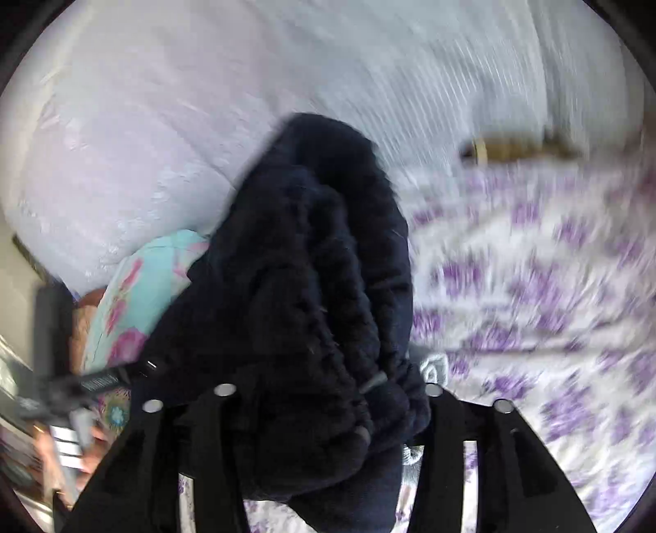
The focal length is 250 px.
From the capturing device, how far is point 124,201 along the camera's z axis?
37.1cm

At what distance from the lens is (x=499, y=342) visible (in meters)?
0.225

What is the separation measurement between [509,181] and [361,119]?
174 millimetres

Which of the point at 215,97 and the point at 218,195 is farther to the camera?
the point at 218,195

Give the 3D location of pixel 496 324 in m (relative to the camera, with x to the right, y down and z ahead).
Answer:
(0.181, 0.048, 0.229)

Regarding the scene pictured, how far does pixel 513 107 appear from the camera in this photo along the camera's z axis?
0.157 m

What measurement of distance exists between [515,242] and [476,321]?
9.7cm

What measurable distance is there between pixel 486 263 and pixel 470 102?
6.59 inches

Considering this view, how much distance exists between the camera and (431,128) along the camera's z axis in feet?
0.688

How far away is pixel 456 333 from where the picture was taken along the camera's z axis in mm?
252

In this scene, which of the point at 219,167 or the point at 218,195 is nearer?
the point at 219,167

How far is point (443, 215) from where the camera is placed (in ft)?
0.819

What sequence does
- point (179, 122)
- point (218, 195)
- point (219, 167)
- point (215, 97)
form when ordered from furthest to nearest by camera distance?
point (218, 195) > point (219, 167) > point (179, 122) > point (215, 97)

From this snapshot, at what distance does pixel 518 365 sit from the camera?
205 mm

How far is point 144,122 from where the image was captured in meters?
0.248

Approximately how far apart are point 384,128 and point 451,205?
4.29 inches

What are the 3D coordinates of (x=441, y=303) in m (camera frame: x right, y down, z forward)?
(0.120, 0.026, 0.252)
